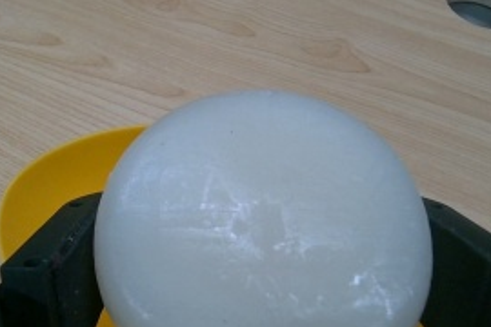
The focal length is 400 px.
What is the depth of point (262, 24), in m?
0.231
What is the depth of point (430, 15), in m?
0.232
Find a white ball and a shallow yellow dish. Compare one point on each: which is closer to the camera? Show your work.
White ball: pixel (264, 249), depth: about 6.5 cm
Shallow yellow dish: pixel (66, 175), depth: about 12.6 cm
Compare the depths: 6.5 < 12.6
Answer: white ball
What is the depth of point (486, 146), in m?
0.188
